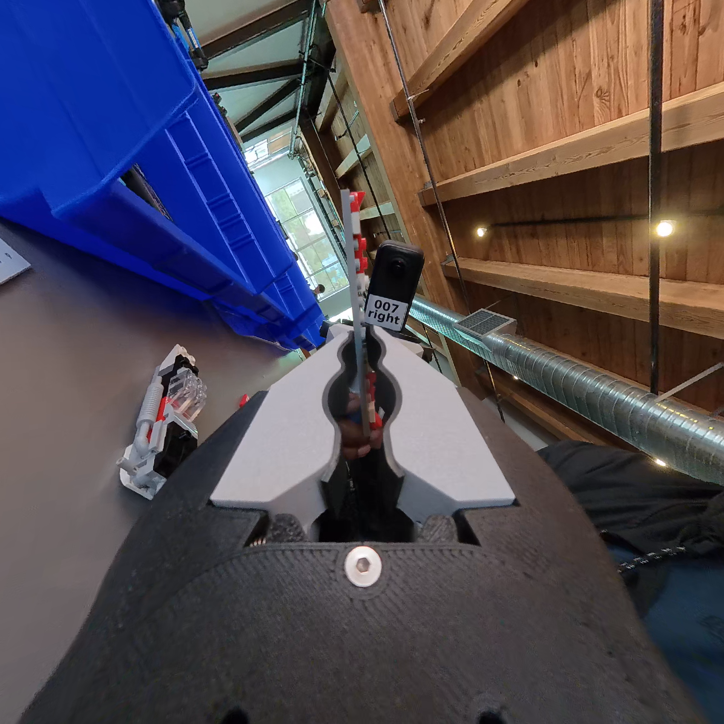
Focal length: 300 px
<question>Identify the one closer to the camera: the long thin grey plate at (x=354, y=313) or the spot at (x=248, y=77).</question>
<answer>the long thin grey plate at (x=354, y=313)</answer>
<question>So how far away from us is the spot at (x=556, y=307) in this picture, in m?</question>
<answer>Somewhere near 3.718 metres.</answer>
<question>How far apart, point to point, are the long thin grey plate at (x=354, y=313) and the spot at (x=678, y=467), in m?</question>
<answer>My estimate is 2.954 metres.</answer>
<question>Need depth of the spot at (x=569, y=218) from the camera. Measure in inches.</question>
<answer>117.2 inches from the camera.</answer>
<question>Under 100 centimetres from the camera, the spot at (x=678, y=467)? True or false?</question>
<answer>False</answer>
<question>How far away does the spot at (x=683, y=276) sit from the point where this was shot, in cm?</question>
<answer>I'd say 234.4 centimetres.</answer>
